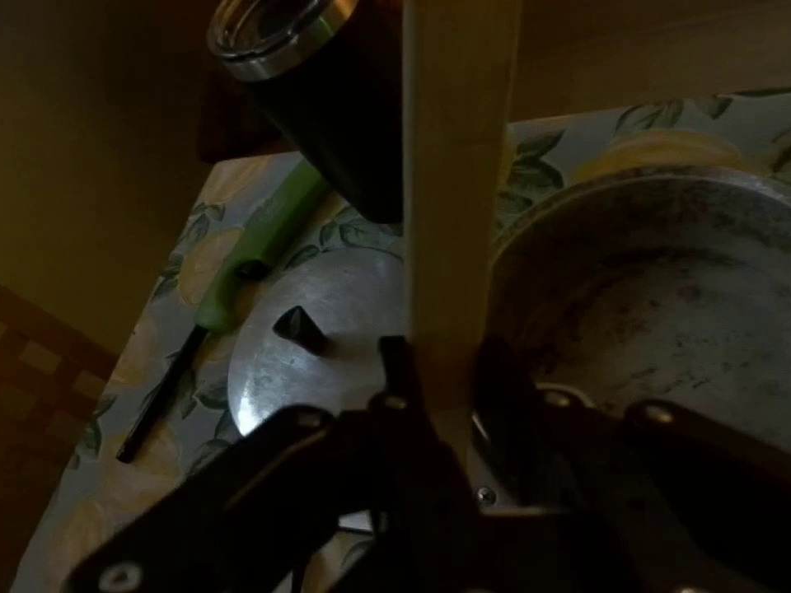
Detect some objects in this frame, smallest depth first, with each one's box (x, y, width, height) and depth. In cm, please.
metal pot lid: [208, 0, 150, 82], 31.2 cm
black tumbler: [208, 0, 195, 225], 32.1 cm
metal pot lid: [228, 249, 177, 186], 39.3 cm

